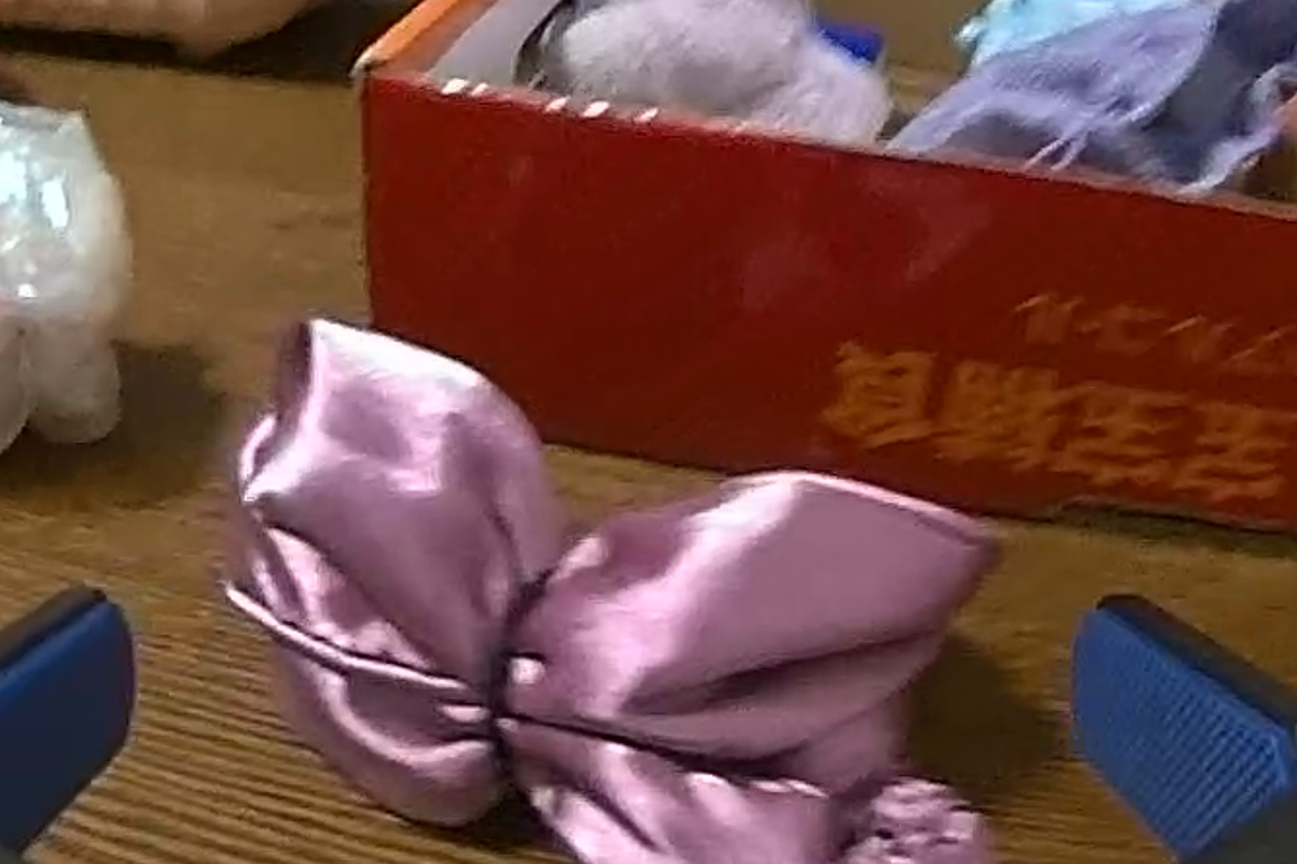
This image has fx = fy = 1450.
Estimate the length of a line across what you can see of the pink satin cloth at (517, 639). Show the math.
Physical span ~ 9.2 cm
Edge pixels: (233, 551), (901, 759)
Apparent span = sqrt((901 - 233)**2 + (759 - 551)**2) = 700 px
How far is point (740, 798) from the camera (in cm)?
16.1
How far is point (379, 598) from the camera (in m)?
0.18
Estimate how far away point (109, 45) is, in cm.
46.4
